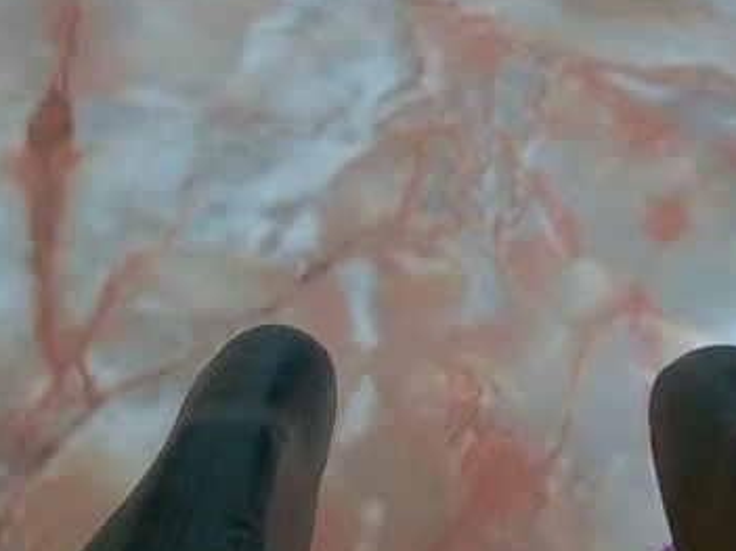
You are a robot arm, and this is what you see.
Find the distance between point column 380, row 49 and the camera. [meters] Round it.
0.36
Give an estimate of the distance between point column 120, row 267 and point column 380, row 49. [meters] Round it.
0.15
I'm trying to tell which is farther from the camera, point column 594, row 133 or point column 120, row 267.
point column 594, row 133
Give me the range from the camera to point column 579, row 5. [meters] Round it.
0.40
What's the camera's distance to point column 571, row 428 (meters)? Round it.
0.23
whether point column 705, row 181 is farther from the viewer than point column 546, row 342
Yes.
